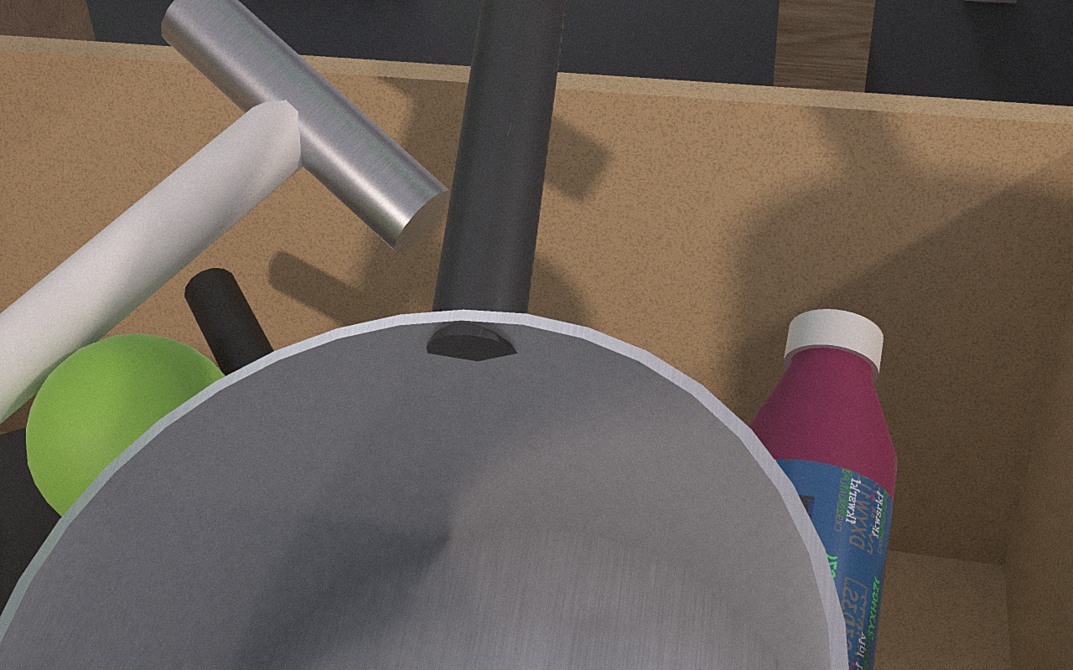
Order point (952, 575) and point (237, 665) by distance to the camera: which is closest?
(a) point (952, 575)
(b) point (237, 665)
(b)
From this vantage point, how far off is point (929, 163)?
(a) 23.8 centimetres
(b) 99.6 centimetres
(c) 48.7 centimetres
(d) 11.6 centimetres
(c)
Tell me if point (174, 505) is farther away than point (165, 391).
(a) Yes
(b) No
(b)
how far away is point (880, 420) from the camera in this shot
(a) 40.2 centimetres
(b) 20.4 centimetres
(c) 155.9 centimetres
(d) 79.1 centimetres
(a)
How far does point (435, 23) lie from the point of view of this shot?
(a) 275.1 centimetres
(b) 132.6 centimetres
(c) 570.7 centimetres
(a)
